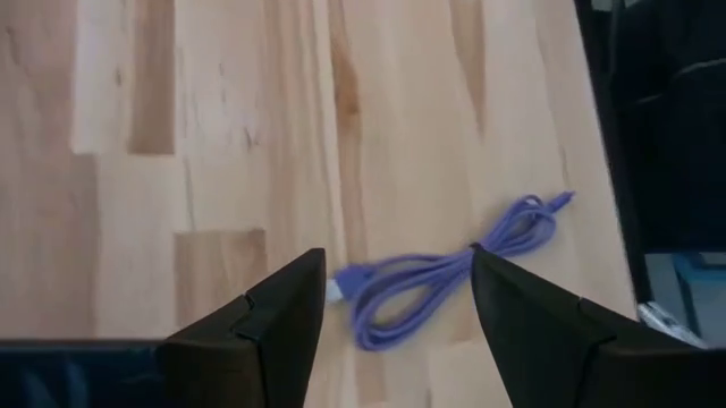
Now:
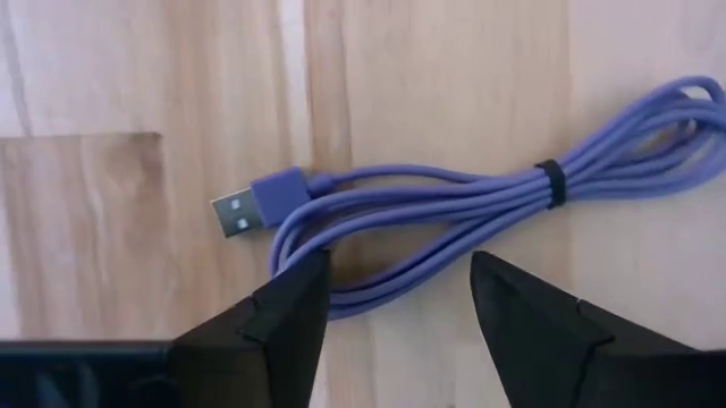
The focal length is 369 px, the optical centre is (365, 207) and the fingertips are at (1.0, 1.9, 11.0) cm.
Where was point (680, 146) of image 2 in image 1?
[531, 227]
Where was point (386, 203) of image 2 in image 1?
[398, 278]
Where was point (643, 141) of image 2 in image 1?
[515, 226]
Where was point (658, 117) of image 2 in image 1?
[519, 213]
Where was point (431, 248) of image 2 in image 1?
[420, 305]
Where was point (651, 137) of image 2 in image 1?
[518, 224]
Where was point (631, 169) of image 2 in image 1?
[513, 241]
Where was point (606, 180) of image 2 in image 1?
[504, 248]
